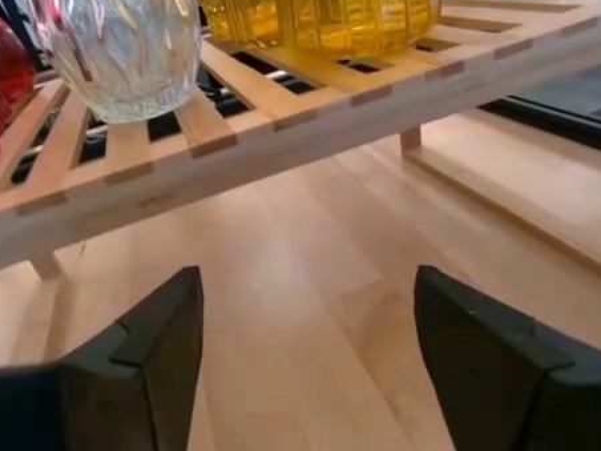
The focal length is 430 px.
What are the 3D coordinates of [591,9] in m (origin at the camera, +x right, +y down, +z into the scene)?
(0.115, -0.086, 0.178)

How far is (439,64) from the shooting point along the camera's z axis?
15.7cm

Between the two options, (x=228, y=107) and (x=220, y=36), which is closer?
(x=228, y=107)

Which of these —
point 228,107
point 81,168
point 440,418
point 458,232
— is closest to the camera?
point 81,168

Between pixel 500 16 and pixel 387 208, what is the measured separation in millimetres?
211

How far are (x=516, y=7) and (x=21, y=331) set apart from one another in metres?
0.389

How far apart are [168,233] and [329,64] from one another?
278mm

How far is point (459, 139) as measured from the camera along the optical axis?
475mm

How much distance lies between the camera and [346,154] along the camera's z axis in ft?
1.617

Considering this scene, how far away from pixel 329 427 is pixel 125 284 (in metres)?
0.215

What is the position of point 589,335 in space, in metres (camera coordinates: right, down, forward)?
(0.159, 0.061, 0.250)

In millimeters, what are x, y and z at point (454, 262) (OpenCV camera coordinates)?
(109, 26, 316)

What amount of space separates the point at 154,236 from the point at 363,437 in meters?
0.277

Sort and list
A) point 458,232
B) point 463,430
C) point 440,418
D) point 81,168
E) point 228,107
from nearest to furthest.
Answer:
1. point 463,430
2. point 81,168
3. point 228,107
4. point 440,418
5. point 458,232

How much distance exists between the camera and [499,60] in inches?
6.40

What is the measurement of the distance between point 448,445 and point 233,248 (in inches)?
8.88

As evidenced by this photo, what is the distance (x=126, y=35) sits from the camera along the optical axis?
0.496 ft

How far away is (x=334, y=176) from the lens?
454 millimetres

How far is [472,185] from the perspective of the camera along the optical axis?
39.7 centimetres

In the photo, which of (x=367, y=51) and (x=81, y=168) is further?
(x=367, y=51)

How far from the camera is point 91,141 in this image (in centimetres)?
16.6

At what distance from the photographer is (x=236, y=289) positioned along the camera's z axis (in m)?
0.329
